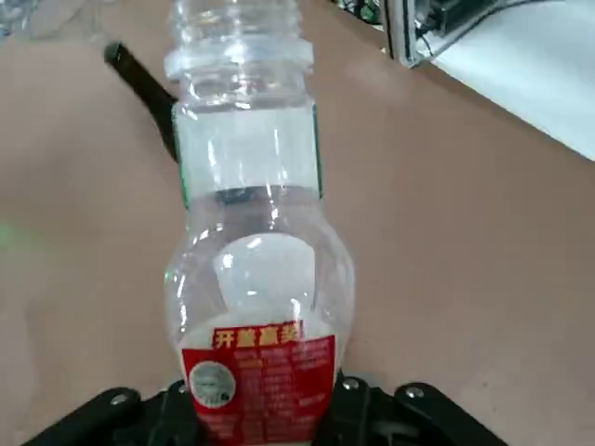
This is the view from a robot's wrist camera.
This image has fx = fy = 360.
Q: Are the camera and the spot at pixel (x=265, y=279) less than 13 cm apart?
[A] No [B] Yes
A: [B] Yes
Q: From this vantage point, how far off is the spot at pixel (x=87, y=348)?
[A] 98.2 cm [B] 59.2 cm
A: [B] 59.2 cm
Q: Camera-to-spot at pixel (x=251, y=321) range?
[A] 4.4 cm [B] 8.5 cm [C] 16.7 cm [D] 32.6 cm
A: [B] 8.5 cm
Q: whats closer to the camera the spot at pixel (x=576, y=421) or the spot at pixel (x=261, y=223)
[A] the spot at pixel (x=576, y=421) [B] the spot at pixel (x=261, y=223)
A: [B] the spot at pixel (x=261, y=223)
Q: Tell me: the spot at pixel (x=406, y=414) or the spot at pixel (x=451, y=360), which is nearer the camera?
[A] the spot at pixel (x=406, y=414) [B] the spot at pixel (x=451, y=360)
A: [A] the spot at pixel (x=406, y=414)
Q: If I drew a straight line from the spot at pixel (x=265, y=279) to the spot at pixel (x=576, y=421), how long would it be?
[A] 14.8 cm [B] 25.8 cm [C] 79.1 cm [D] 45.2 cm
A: [D] 45.2 cm
